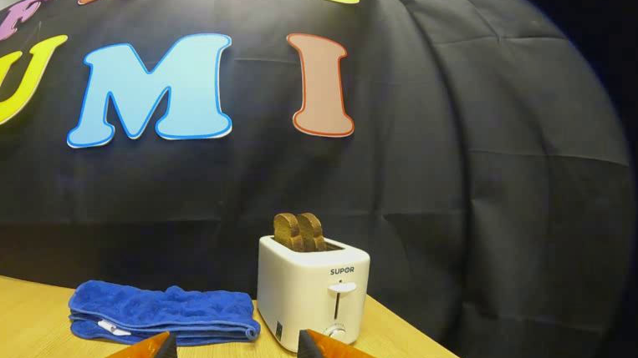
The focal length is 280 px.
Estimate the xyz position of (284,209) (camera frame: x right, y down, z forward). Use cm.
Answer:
(-6.9, 7.0, 55.2)

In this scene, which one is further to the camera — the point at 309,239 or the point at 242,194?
the point at 242,194

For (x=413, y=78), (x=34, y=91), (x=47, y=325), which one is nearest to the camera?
(x=47, y=325)

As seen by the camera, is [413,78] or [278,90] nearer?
[278,90]

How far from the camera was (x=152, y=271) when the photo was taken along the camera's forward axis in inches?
16.91

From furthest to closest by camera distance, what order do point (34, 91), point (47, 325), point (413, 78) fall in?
point (413, 78)
point (34, 91)
point (47, 325)

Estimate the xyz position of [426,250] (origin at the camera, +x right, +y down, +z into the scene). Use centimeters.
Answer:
(26.2, 16.8, 59.9)

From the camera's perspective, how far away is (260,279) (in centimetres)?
44.4

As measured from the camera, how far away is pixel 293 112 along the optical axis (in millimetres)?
578

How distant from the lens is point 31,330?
6.68 inches

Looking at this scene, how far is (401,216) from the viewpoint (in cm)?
63.3

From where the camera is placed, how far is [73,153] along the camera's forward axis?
1.256ft

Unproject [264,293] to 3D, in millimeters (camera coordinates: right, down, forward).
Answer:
(-82, 211, 408)

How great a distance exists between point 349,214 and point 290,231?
0.25 meters

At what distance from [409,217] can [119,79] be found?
2.345 ft

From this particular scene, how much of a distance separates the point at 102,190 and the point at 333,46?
0.67m

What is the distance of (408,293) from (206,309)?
47.0 cm

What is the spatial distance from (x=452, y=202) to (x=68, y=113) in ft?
2.81

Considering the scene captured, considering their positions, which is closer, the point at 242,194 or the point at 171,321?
the point at 171,321

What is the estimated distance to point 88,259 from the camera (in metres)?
0.38

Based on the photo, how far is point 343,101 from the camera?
644mm

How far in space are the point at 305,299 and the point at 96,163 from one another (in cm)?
46.6

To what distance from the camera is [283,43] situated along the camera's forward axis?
59.3 cm
